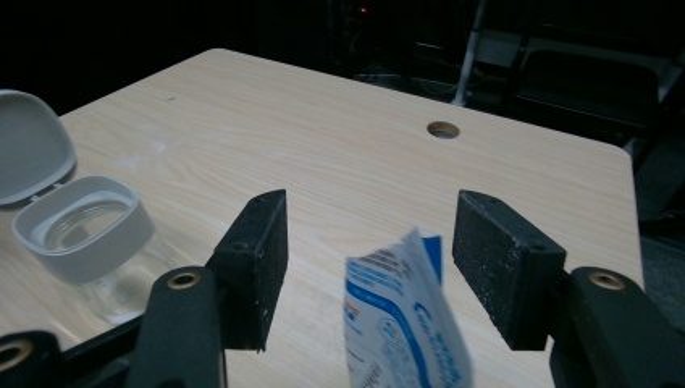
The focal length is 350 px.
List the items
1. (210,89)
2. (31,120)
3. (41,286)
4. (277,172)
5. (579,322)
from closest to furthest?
(579,322) < (31,120) < (41,286) < (277,172) < (210,89)

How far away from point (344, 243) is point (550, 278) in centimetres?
30.5

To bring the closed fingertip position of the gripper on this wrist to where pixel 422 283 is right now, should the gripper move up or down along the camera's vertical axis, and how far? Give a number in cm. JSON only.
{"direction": "down", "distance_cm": 2.8}

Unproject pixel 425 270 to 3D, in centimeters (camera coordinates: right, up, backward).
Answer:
(3.0, -2.8, -12.7)

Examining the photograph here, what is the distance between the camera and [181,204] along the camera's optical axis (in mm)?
413

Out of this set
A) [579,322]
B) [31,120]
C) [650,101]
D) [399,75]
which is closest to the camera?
[579,322]

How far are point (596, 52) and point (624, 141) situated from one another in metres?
0.510

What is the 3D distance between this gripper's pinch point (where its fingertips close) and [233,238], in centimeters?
5.0

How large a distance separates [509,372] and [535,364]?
2.4 centimetres

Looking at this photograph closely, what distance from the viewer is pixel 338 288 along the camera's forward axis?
1.088 ft

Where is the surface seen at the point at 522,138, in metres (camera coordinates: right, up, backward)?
(0.270, 0.082, -0.522)

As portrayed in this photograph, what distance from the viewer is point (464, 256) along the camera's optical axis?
0.099 metres

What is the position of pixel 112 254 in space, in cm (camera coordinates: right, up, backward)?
(-17.0, -4.5, -25.8)

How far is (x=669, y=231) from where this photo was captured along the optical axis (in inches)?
47.18

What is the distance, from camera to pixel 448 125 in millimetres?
545

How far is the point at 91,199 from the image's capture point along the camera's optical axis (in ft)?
0.969

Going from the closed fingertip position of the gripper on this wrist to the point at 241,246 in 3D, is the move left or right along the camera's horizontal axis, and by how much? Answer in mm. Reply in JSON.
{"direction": "left", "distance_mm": 29}

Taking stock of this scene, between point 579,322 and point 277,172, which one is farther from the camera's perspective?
point 277,172

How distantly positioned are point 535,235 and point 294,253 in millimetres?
305

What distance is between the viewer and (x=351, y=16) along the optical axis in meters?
2.023

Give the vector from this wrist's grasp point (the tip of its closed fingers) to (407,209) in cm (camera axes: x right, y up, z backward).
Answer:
(6.8, -1.2, -29.8)

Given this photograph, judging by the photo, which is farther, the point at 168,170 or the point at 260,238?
the point at 168,170

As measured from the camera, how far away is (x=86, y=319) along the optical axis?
1.008 feet

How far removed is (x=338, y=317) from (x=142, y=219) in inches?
7.16

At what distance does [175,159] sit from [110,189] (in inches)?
7.33

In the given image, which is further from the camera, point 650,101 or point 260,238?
point 650,101

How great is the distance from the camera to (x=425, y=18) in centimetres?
186.8
